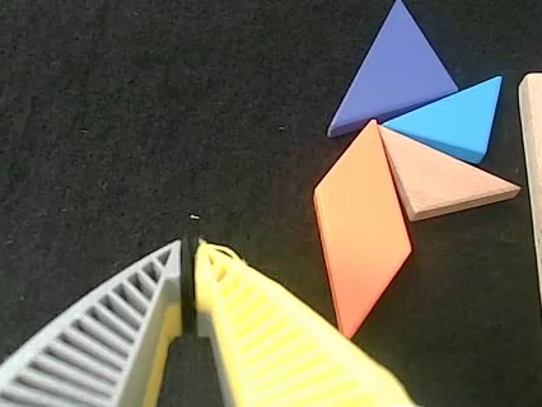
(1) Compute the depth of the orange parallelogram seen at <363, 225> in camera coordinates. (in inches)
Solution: 7.0 inches.
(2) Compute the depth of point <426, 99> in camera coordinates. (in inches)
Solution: 7.8 inches.
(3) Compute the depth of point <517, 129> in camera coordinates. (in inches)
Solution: 7.9 inches.
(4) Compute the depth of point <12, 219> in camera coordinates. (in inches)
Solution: 7.4 inches.
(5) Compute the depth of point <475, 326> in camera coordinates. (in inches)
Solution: 6.8 inches.
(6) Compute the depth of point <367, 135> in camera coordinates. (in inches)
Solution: 7.5 inches.
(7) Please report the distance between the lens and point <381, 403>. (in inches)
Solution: 3.4 inches.
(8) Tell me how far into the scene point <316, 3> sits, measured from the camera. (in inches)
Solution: 8.9 inches.
